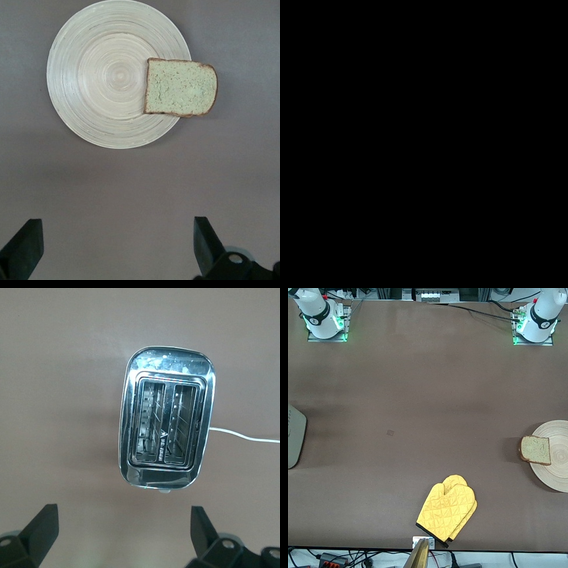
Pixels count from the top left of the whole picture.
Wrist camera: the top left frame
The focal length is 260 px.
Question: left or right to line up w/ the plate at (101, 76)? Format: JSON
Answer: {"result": "left"}

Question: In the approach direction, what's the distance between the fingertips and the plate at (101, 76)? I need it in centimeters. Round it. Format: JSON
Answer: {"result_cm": 40}

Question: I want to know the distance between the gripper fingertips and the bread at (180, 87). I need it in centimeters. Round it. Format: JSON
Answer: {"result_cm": 38}

